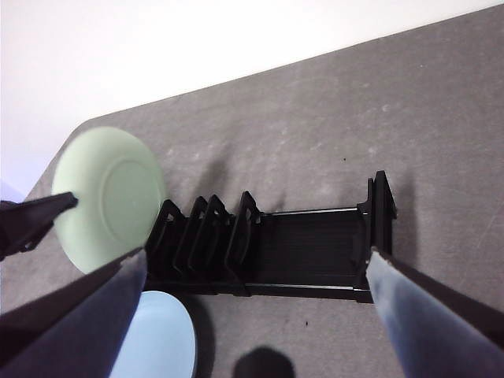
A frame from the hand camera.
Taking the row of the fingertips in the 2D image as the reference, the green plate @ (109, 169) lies above it.
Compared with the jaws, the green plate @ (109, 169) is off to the left.
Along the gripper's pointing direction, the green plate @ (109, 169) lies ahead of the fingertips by 293 millimeters.
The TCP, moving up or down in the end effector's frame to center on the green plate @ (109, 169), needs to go 62 millimeters down.
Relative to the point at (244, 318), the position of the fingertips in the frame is higher.
